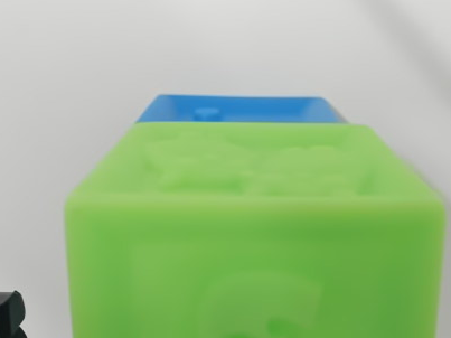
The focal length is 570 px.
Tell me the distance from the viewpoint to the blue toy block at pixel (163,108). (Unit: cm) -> 16.0 cm
